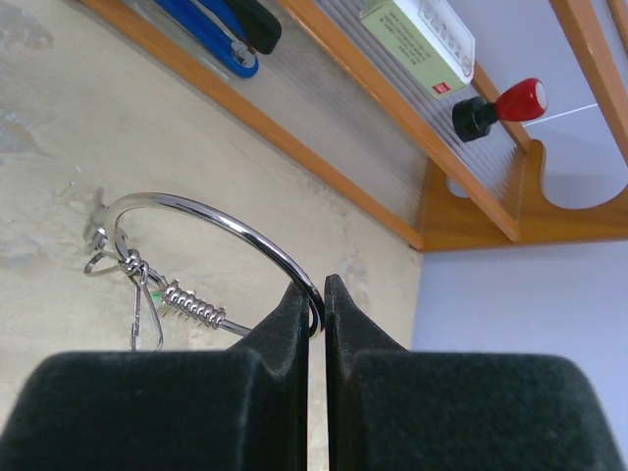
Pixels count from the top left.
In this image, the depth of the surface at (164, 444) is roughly 3.0cm.
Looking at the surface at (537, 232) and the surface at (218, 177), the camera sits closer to the surface at (218, 177).
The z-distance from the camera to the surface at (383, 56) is 31.7cm.
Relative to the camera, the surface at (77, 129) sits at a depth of 30.1cm.
